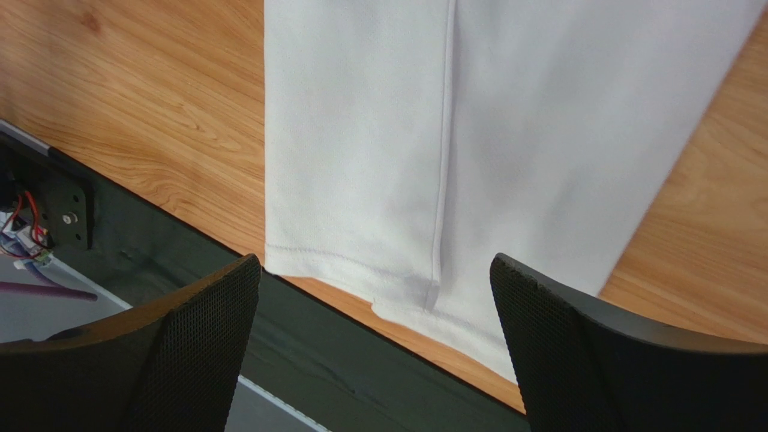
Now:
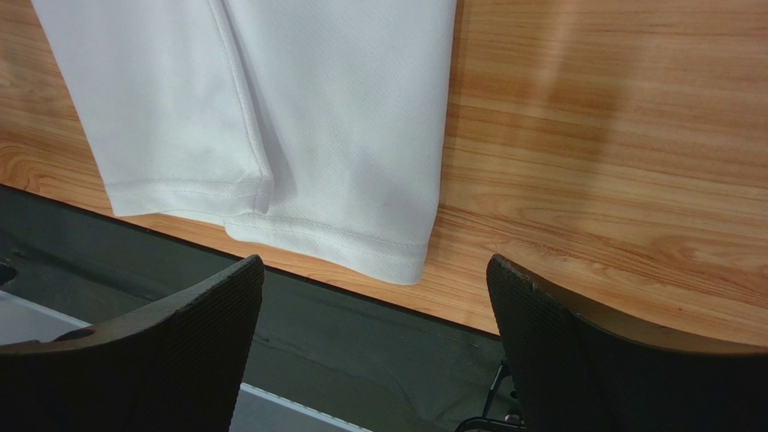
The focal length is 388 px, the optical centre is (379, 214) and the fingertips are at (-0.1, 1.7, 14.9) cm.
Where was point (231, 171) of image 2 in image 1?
[401, 267]
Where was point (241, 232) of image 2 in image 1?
[388, 312]
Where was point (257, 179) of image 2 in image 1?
[426, 281]
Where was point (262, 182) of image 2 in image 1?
[432, 286]
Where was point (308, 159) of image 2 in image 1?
[473, 274]
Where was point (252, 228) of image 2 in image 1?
[401, 313]
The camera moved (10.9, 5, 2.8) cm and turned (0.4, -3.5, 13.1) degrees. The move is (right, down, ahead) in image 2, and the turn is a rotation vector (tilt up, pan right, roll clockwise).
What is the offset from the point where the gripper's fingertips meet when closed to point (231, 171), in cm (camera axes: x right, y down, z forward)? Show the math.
In image 1: (401, 267)
Lens distortion: small
Without the rotation = (401, 267) rotated by (-0.4, 3.5, -13.1) degrees = (437, 261)
Parallax in x = 437 - 231 = 206 px
Pixels from centre = 437 - 379 = 58 px
Depth = (focal length * move right - pixels from centre * move ahead) / parallax = (388 * 10.9 - 58 * 2.8) / 206 = (4229.2 - 162.4) / 206 = 4066.8 / 206 = 19.7 cm
Right of the camera = (x - centre x) * depth / focal length = (231 - 379) * 19.7 / 388 = -7.5 cm
Down from the camera = (y - centre y) * depth / focal length = (171 - 214) * 19.7 / 388 = -2.2 cm
From the fingertips = (right, down, depth) - fingertips = (-7.5, -2.2, 19.7) - (-0.1, 1.7, 14.9) = (-7.4, -3.9, 4.8) cm
Between the fingers? no
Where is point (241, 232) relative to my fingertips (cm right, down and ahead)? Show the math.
In image 1: (388, 312)
Lens distortion: small
Without the rotation = (388, 312) rotated by (-0.4, 3.5, -13.1) degrees = (434, 308)
Parallax in x = 434 - 241 = 193 px
Pixels from centre = 434 - 379 = 55 px
Depth = (focal length * move right - pixels from centre * move ahead) / parallax = (388 * 10.9 - 55 * 2.8) / 193 = (4229.2 - 154) / 193 = 4075.2 / 193 = 21.1 cm
Right of the camera = (x - centre x) * depth / focal length = (241 - 379) * 21.1 / 388 = -7.5 cm
Down from the camera = (y - centre y) * depth / focal length = (232 - 214) * 21.1 / 388 = 1.0 cm
From the fingertips = (right, down, depth) - fingertips = (-7.5, 1.0, 21.1) - (-0.1, 1.7, 14.9) = (-7.4, -0.7, 6.2) cm
Between the fingers? no
